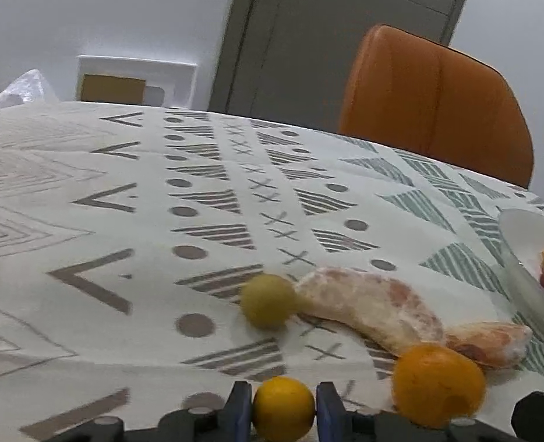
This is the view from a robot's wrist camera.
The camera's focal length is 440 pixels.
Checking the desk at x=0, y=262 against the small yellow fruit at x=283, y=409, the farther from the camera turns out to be the desk.
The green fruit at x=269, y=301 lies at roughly 7.9 inches from the camera.
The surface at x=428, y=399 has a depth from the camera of 6.5 inches.
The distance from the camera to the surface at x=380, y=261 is 11.0 inches.
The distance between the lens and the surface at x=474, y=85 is 31.1 inches.
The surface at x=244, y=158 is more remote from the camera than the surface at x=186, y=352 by 7.7 inches.
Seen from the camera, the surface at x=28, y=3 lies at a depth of 51.0 inches.
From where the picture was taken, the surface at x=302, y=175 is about 14.2 inches away.
